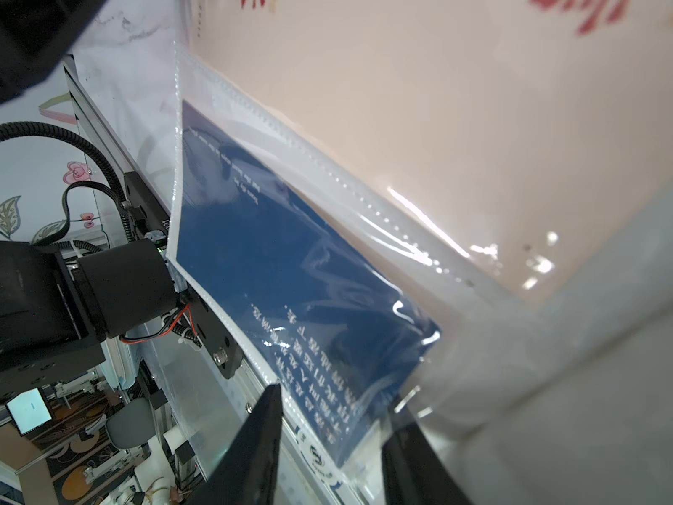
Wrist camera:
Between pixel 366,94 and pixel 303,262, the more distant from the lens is pixel 303,262.
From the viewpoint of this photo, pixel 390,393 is ninety-four millimetres away.
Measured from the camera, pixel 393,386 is ninety-one millimetres away.
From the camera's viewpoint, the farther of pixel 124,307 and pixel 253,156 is pixel 124,307.
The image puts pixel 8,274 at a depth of one hundred fifty-two millimetres.
